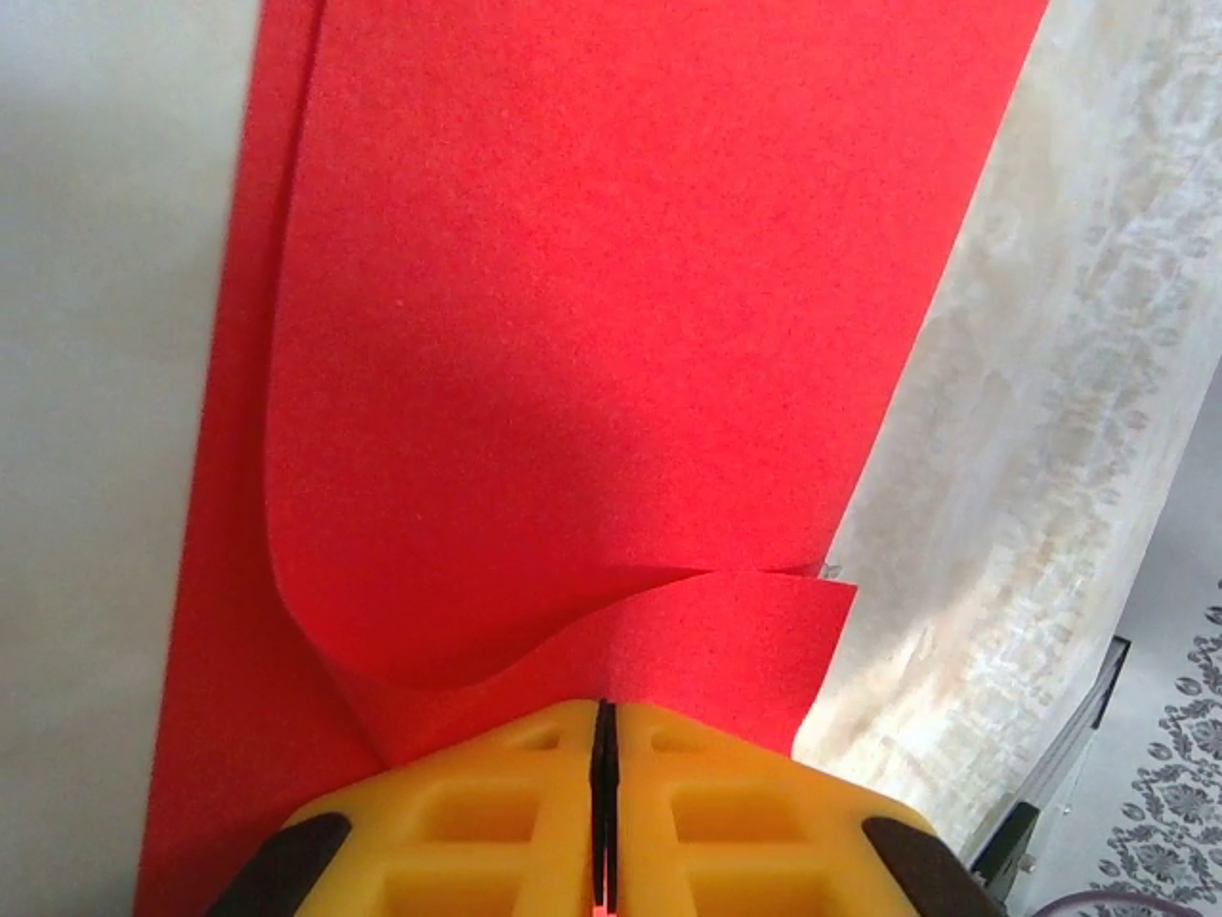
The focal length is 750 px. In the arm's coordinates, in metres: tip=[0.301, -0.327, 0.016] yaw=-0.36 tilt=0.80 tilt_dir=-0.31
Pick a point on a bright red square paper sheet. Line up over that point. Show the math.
Bright red square paper sheet: pixel (611, 344)
Spot straight below the gripper: (590, 729)
Error right in the image ≈ 0.002 m
Error up in the image ≈ 0.049 m
Image right, in the arm's axes = (cos(yaw), sin(yaw)) = (cos(-0.36), sin(-0.36)) = (0.936, -0.352)
Image up, in the arm's axes = (-sin(yaw), cos(yaw)) = (0.352, 0.936)
Move = error right · image right + error up · image up = 0.002 · (0.936, -0.352) + 0.049 · (0.352, 0.936) = (0.019, 0.045) m
New position = tip + move = (0.301, -0.327) + (0.019, 0.045) = (0.320, -0.282) m
Length of the move = √(0.019² + 0.045²) = 0.049 m
Lined up already (within 0.02 m)? 0.049 ≥ 0.02, so no
